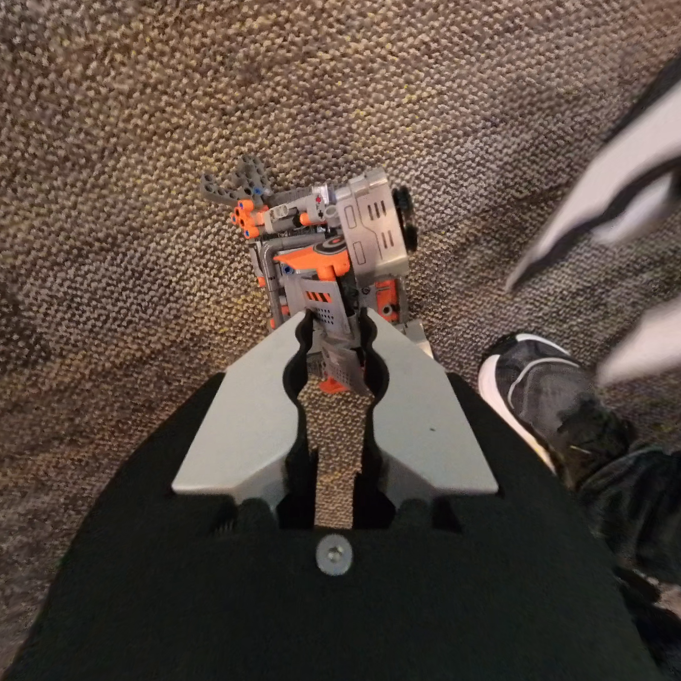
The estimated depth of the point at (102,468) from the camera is 33.2 cm.
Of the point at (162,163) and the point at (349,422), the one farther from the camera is the point at (349,422).
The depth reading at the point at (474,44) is 28.2 cm.
